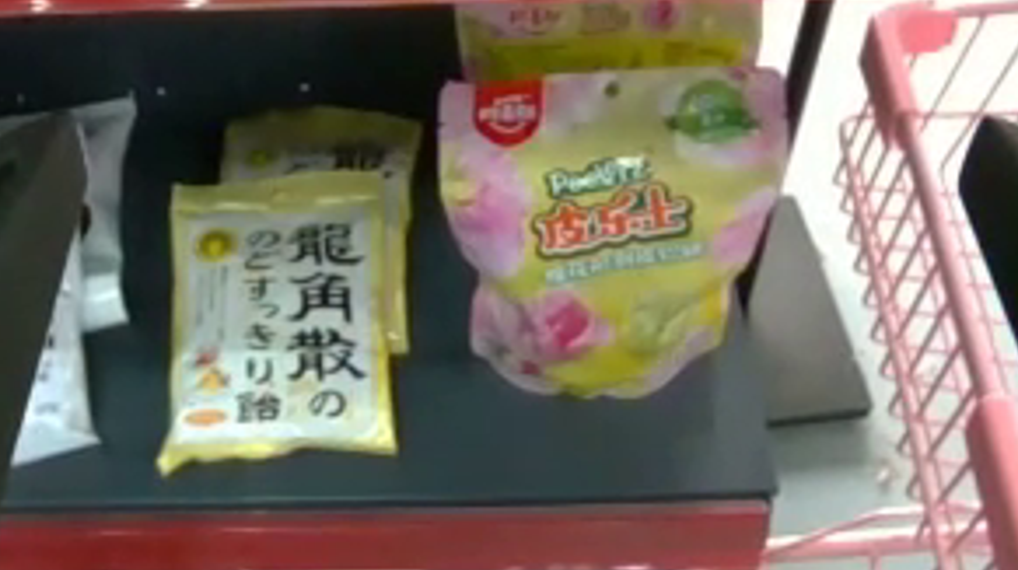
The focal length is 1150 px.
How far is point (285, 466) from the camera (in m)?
0.66
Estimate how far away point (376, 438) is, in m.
0.66
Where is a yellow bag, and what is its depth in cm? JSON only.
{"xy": [285, 316], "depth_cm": 69.6}
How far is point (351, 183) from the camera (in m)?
0.73
